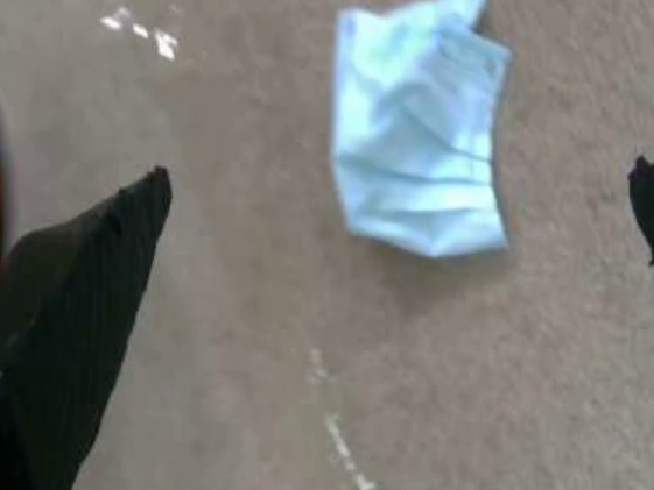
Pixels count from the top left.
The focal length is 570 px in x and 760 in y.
**Question:** At what distance from the camera does the spot at pixel 285,288 appear?
**Answer:** 32.7 cm

**Question:** Figure out the depth difference between the spot at pixel 297,205 and the closer spot at pixel 562,215
**Answer:** 5.8 cm

**Question:** Less than 80 cm between the lens and the spot at pixel 268,191? Answer yes or no.
**Answer:** yes

